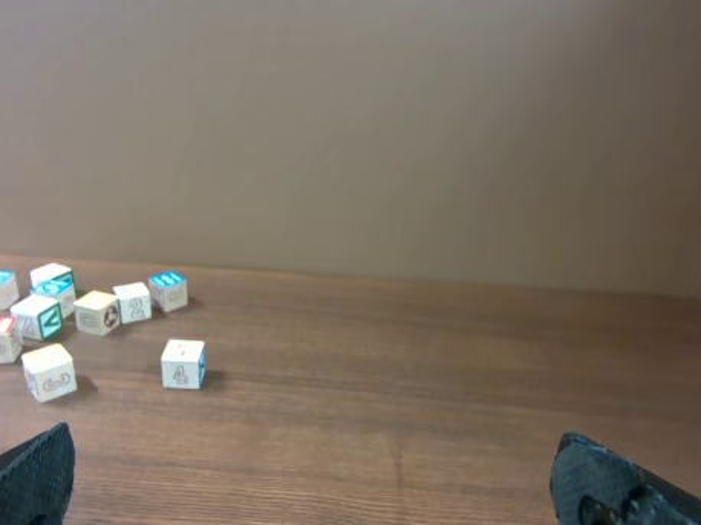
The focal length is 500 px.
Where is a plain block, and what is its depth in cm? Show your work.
Location: (184, 354)
Edges: (183, 340), (183, 388)
Size in pixels = 388 - 340 = 48 px
Physical size ≈ 3.9 cm
Depth = focal length · physical size / size in pixels = 500 · 3.9 / 48 = 40.6 cm
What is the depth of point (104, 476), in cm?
32.3
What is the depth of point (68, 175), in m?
0.595
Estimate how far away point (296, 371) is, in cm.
44.5
